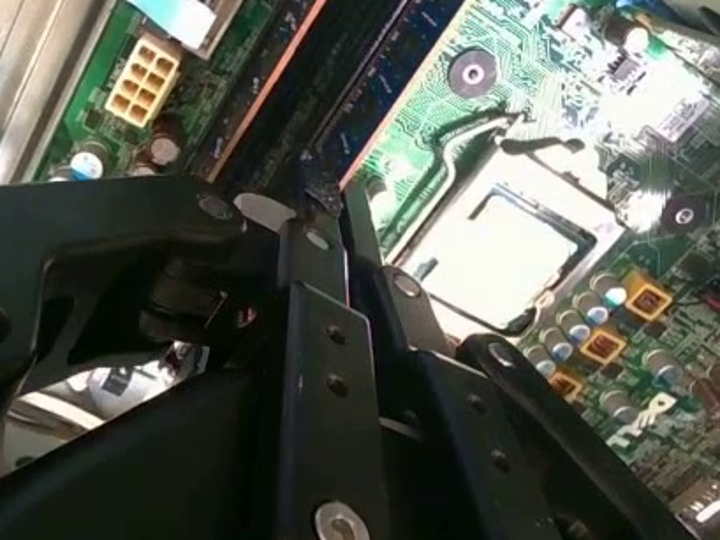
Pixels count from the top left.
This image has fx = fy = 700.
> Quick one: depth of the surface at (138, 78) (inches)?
5.8
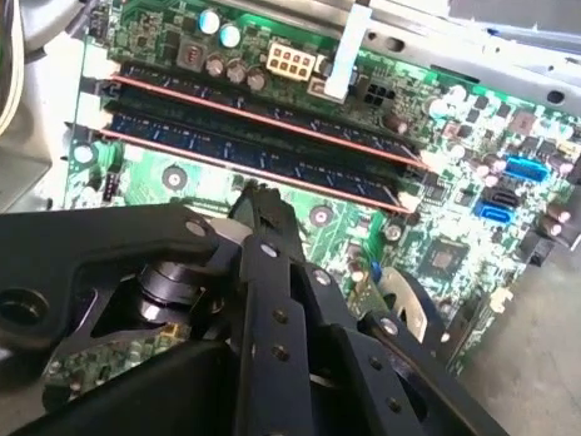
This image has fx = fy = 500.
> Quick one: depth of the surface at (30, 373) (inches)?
2.5
